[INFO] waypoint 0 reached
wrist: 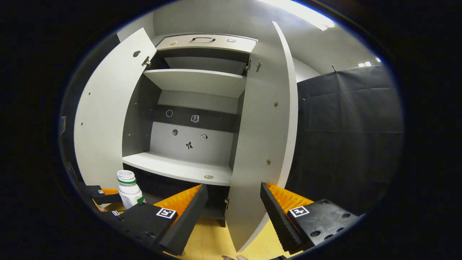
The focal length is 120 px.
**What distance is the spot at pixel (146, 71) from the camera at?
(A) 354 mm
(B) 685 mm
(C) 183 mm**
(A) 354 mm

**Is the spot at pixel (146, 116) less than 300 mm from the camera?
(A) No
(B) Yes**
(A) No

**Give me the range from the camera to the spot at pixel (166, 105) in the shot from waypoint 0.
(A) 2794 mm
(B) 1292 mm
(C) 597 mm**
(C) 597 mm

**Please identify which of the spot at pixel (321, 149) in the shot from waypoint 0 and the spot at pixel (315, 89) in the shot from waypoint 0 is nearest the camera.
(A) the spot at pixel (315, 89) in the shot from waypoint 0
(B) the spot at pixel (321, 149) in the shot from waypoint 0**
(B) the spot at pixel (321, 149) in the shot from waypoint 0

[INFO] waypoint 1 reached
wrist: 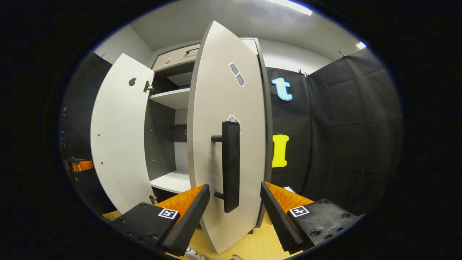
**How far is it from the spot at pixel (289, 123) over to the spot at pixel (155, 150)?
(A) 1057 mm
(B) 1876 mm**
(A) 1057 mm

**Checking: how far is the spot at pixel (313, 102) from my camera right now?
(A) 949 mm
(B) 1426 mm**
(A) 949 mm

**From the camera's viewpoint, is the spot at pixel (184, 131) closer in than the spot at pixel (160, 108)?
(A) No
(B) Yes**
(A) No

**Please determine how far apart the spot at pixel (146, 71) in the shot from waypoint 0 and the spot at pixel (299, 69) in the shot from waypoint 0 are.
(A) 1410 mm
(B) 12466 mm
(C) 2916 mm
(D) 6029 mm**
(C) 2916 mm

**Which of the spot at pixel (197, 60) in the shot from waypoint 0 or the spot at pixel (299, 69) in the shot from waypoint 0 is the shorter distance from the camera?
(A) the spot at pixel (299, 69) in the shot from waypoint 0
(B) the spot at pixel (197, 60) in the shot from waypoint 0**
(B) the spot at pixel (197, 60) in the shot from waypoint 0

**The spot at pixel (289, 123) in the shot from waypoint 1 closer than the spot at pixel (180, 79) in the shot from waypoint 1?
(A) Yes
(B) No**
(B) No

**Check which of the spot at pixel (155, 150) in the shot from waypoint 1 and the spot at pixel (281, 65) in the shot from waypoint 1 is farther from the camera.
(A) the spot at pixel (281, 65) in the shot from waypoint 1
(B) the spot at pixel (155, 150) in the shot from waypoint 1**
(A) the spot at pixel (281, 65) in the shot from waypoint 1

